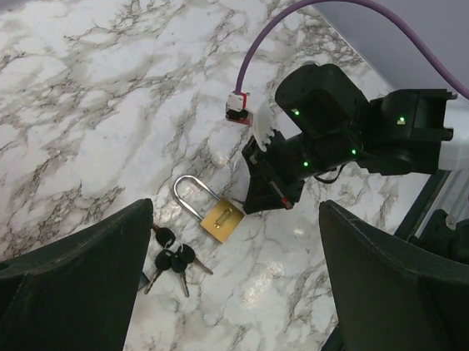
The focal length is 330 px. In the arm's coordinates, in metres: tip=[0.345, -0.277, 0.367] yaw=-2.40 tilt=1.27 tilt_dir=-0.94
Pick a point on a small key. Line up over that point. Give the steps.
Small key: pixel (162, 261)
Going straight down, the gripper lands at: (165, 265)
Gap right in the image ≈ -0.004 m
Gap up in the image ≈ 0.005 m
Image right, in the arm's axes = (cos(yaw), sin(yaw)) = (cos(-2.40), sin(-2.40)) = (-0.737, -0.675)
Image up, in the arm's axes = (-sin(yaw), cos(yaw)) = (0.675, -0.737)
Move = gap right × image right + gap up × image up = -0.004 × (-0.737, -0.675) + 0.005 × (0.675, -0.737) = (0.006, -0.001) m
Target = tip + move = (0.345, -0.277) + (0.006, -0.001) = (0.351, -0.278) m
Distance to move = √(0.006² + (-0.001)²) = 0.006 m
Lined up already (within 0.02 m)? 0.006 < 0.02, so yes
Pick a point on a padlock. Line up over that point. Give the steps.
Padlock: pixel (225, 215)
Going straight down, the gripper lands at: (165, 265)
Gap right in the image ≈ 0.081 m
Gap up in the image ≈ 0.074 m
Image right, in the arm's axes = (cos(yaw), sin(yaw)) = (cos(-2.40), sin(-2.40)) = (-0.737, -0.675)
Image up, in the arm's axes = (-sin(yaw), cos(yaw)) = (0.675, -0.737)
Move = gap right × image right + gap up × image up = 0.081 × (-0.737, -0.675) + 0.074 × (0.675, -0.737) = (-0.010, -0.109) m
Target = tip + move = (0.345, -0.277) + (-0.010, -0.109) = (0.335, -0.386) m
Distance to move = √((-0.010)² + (-0.109)²) = 0.109 m
Lined up already (within 0.02 m)? 0.109 ≥ 0.02, so no
